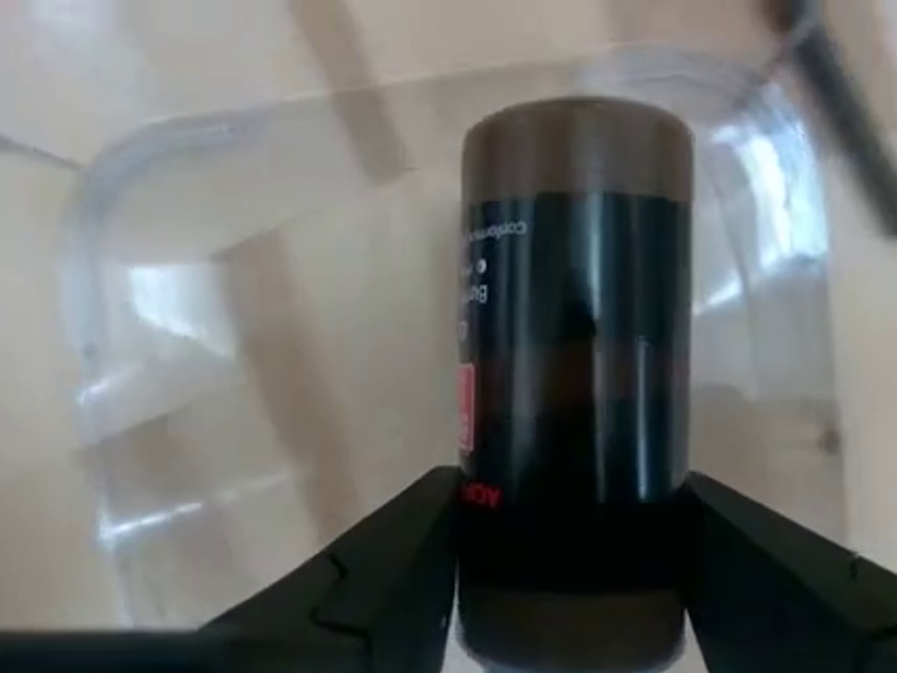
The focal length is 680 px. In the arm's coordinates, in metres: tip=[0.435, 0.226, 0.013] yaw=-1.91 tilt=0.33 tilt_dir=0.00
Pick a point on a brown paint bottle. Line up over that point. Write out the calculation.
Brown paint bottle: pixel (571, 378)
Where the gripper would land: (569, 496)
Gap right in the picture ≈ 0.000 m
Gap up in the picture ≈ 0.020 m
Picture right, in the arm's axes = (cos(yaw), sin(yaw)) = (cos(-1.91), sin(-1.91)) = (-0.333, -0.943)
Picture up, in the arm's axes = (-sin(yaw), cos(yaw)) = (0.943, -0.333)
Move = gap right · picture right + gap up · picture up = 0.000 · (-0.333, -0.943) + 0.020 · (0.943, -0.333) = (0.019, -0.007) m
Target = tip + move = (0.435, 0.226) + (0.019, -0.007) = (0.454, 0.219) m
Length of the move = √(0.019² + (-0.007)²) = 0.02025 m
Lined up before moving (within 0.02 m)? 0.02025 ≥ 0.02, so no
